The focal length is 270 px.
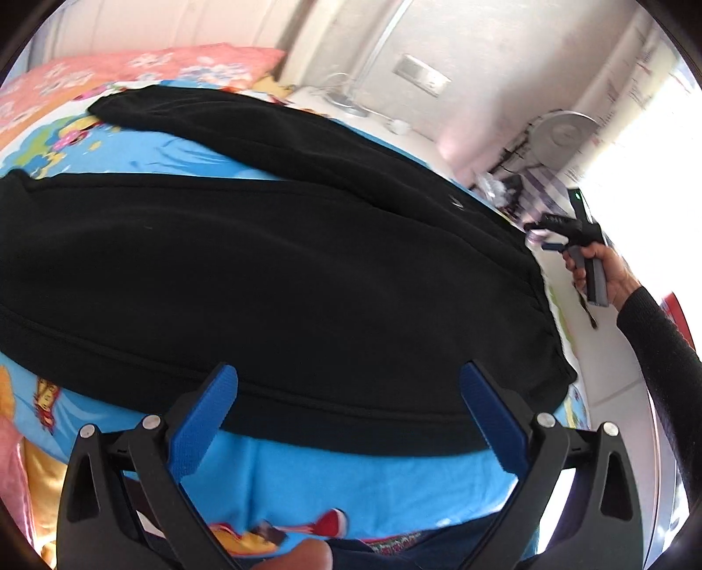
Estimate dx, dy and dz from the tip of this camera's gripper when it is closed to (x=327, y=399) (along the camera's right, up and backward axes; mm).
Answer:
(-13, -31, -21)

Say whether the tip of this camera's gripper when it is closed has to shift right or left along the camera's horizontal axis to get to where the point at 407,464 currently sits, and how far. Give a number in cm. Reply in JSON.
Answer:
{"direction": "right", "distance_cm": 4.0}

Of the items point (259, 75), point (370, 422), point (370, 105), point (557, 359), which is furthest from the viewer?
point (370, 105)

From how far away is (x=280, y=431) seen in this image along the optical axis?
0.438ft

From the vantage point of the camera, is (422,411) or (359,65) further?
(359,65)

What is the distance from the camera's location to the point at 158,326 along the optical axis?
12.7 centimetres

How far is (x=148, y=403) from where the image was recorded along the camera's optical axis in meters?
0.107

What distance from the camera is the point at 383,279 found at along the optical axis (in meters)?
0.226

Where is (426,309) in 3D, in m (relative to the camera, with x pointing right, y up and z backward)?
(0.067, -0.017, -0.232)

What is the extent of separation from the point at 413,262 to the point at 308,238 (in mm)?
105

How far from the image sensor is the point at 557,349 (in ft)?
1.031

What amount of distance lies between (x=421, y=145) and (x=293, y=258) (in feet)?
2.405

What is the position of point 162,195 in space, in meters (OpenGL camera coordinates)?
(-0.159, 0.080, -0.179)

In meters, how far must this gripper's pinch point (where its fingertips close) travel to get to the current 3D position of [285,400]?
0.047

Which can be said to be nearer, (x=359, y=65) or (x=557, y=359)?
(x=557, y=359)

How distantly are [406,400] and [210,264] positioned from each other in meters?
0.161

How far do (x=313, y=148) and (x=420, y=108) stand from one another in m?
0.726

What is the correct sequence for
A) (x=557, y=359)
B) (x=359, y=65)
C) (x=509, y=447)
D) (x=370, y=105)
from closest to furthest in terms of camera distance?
(x=509, y=447)
(x=557, y=359)
(x=359, y=65)
(x=370, y=105)

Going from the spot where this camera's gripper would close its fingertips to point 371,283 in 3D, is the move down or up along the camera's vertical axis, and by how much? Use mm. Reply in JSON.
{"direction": "up", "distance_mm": 40}

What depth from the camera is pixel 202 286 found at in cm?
15.1

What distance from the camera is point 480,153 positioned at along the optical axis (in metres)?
0.862

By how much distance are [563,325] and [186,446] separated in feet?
1.998

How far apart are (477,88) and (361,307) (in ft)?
3.109

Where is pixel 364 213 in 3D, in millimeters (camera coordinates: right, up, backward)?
(14, 76, -262)

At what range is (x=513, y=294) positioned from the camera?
330 millimetres

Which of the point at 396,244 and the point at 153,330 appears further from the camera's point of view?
the point at 396,244

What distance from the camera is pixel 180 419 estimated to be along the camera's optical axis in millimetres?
65
